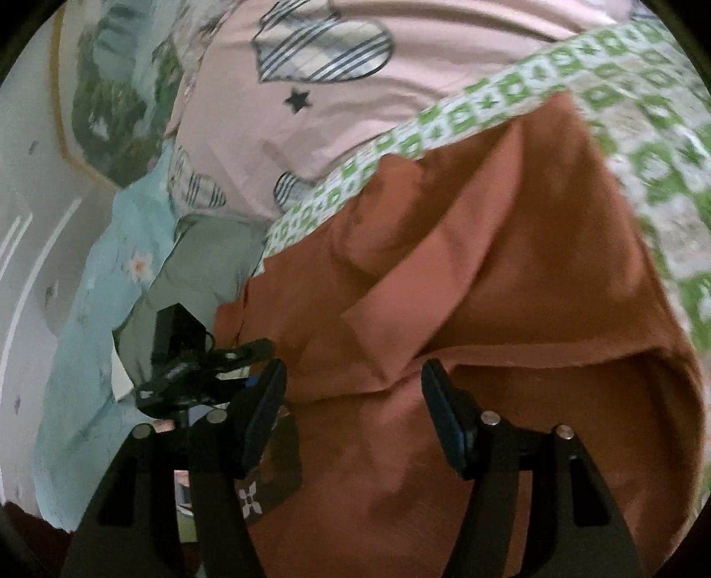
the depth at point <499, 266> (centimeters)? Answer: 16.7 centimeters
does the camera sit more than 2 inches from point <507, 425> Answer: Yep
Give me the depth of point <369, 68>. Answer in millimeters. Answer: 281 millimeters
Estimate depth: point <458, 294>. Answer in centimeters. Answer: 17.5 centimeters
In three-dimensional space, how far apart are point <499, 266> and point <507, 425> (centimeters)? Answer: 12.5 centimeters
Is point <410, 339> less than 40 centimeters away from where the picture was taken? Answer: Yep
